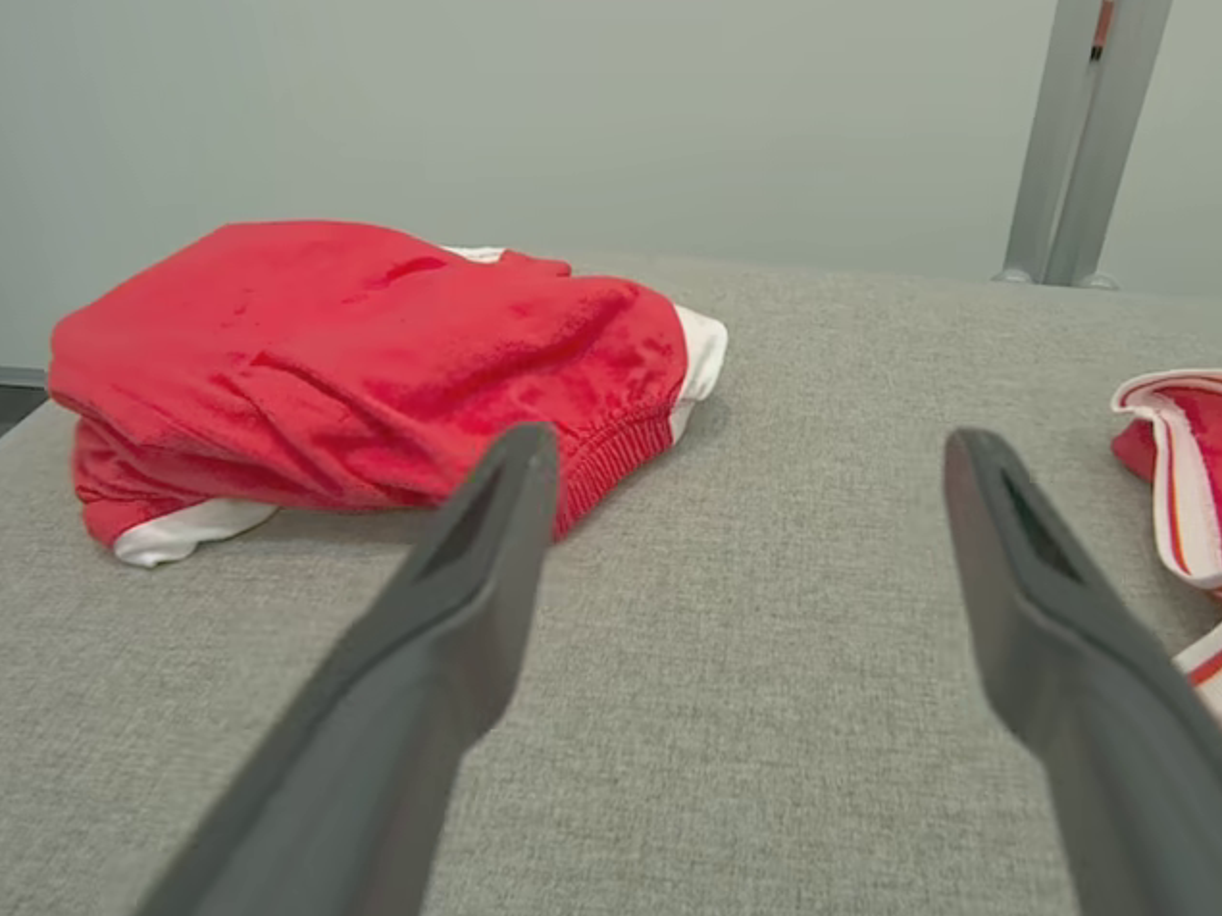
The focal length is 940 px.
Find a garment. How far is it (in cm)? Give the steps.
Pixel: (306, 366)
Edge pixels: (63, 404), (722, 357)
Size in the image = √((722 - 63)² + (404 - 357)²) = 661 px
True size ≈ 18.9 cm
Depth = focal length × true size / size in the image = 940 × 18.9 / 661 = 26.9 cm
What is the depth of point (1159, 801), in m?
0.06
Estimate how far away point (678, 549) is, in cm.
27.1
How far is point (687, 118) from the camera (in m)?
0.72
